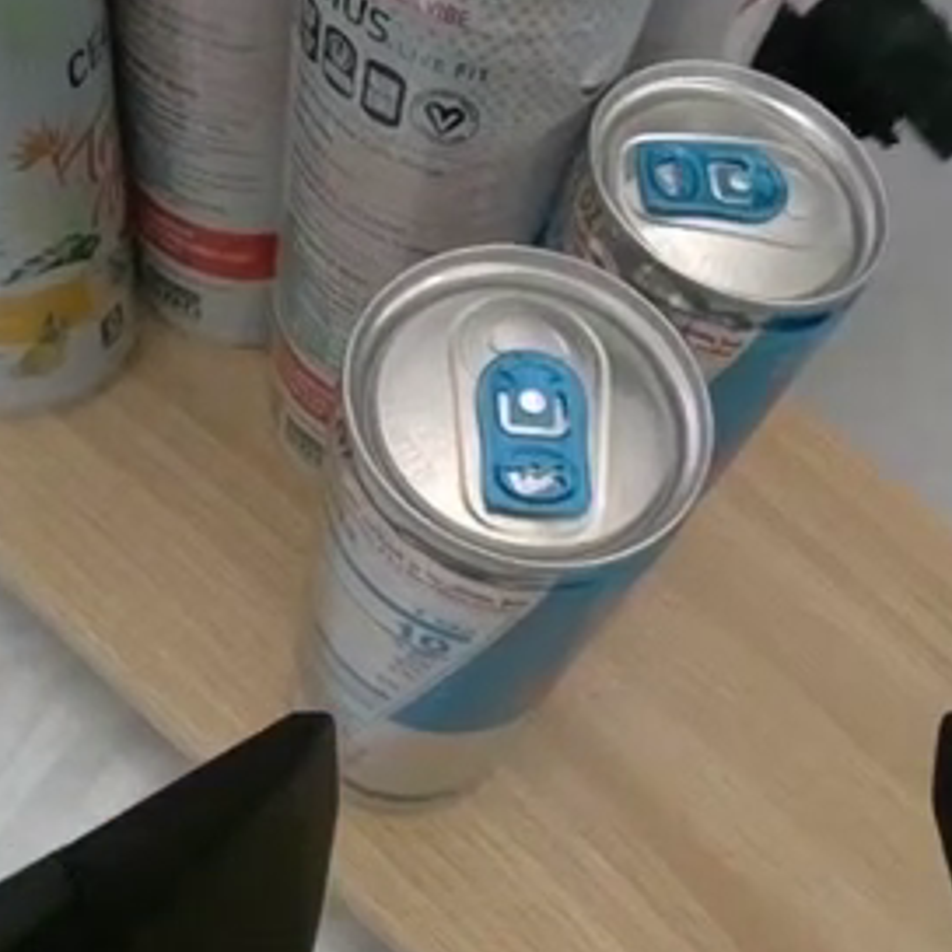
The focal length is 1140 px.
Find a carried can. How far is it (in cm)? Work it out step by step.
Position in the image: (729, 201)
Edge pixels: (590, 144), (828, 334)
Size in pixels = √((828 − 590)² + (334 − 144)²) = 305 px
Actual size ≈ 4.8 cm
Distance from the camera = focal length × actual size ÷ size in pixels = 1140 × 4.8 ÷ 305 = 17.9 cm
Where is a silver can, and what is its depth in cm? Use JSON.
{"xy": [470, 22], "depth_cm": 16.0}
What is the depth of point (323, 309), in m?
0.23
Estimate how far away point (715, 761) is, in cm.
28.6
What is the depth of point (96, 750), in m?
0.29
